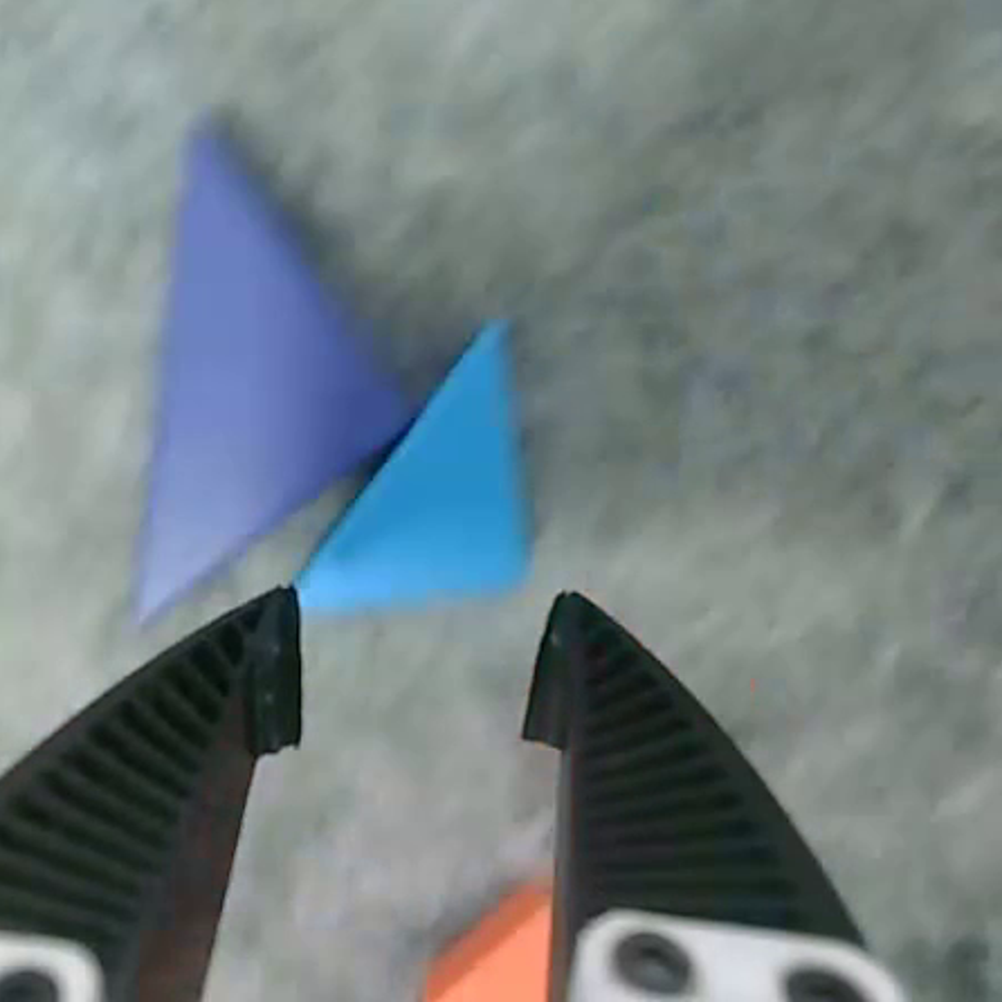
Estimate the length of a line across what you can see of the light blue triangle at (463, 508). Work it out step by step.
True span ≈ 2.3 cm
Edges: (391, 454), (527, 557)
Span in pixels = √((527 - 391)² + (557 - 454)²) = 171 px
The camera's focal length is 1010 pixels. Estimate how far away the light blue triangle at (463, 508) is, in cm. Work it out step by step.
Depth = focal length × true span / span in pixels = 1010 × 2.3 / 171 = 13.6 cm
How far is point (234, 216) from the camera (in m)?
0.13
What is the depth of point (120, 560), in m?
0.15
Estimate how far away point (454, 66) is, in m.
0.14
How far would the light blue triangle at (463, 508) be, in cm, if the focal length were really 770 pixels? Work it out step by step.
Depth = focal length × true span / span in pixels = 770 × 2.3 / 171 = 10.4 cm
